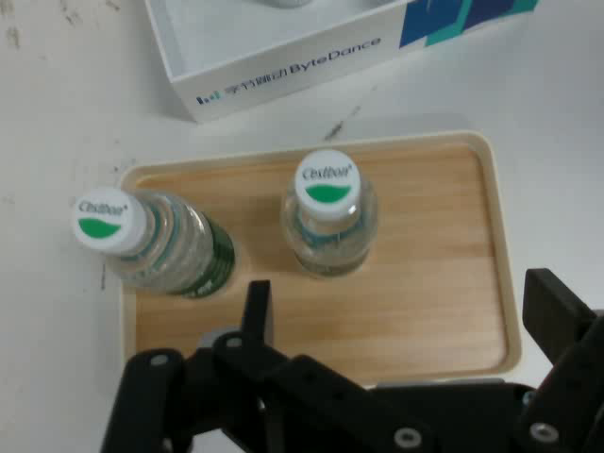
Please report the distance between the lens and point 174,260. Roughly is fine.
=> approx. 32 centimeters
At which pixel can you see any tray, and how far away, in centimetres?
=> 424,311, 43 centimeters
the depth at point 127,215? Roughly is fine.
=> approx. 27 centimeters
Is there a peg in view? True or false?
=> false
